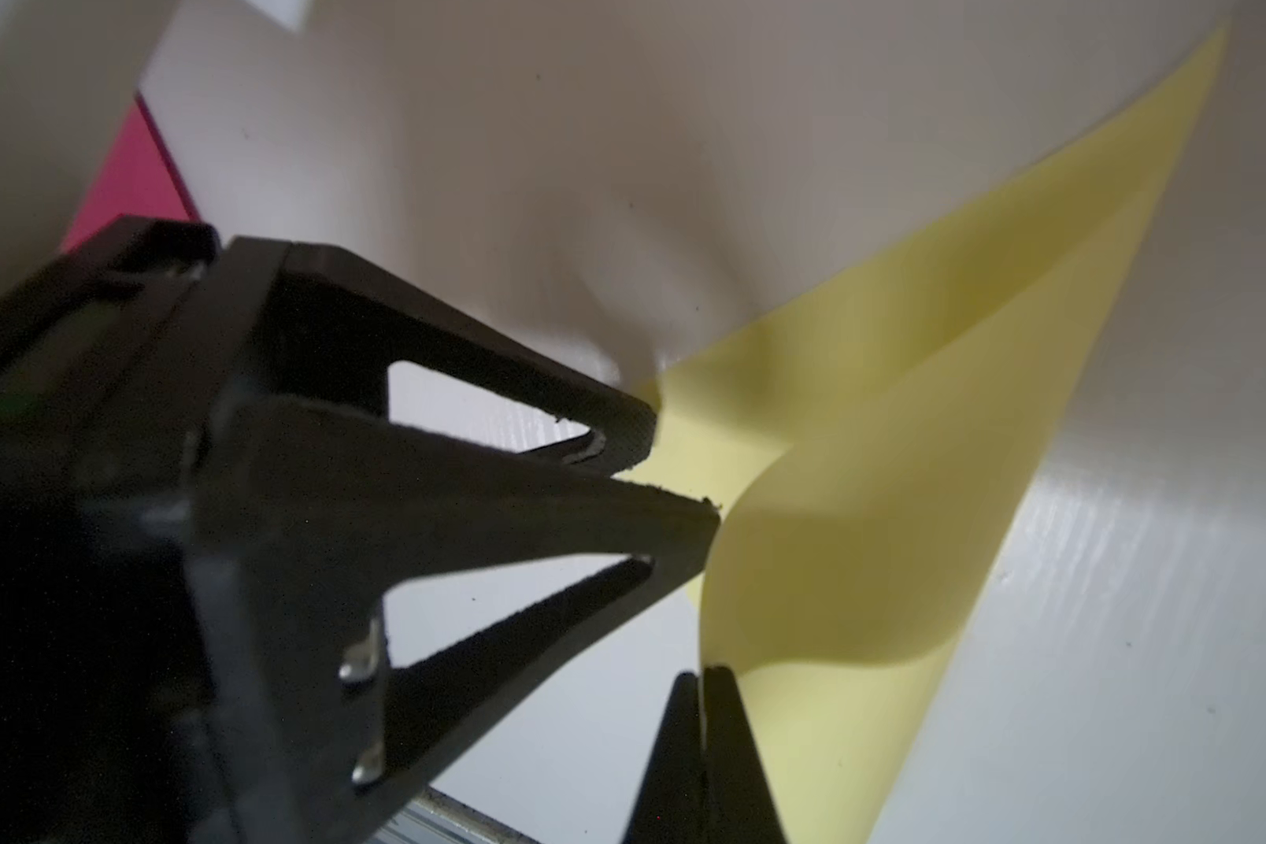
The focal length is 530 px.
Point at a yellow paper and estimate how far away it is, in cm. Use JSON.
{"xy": [972, 341], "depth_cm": 10.4}
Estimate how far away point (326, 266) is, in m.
0.09
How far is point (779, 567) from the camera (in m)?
0.13
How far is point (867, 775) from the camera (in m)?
0.15
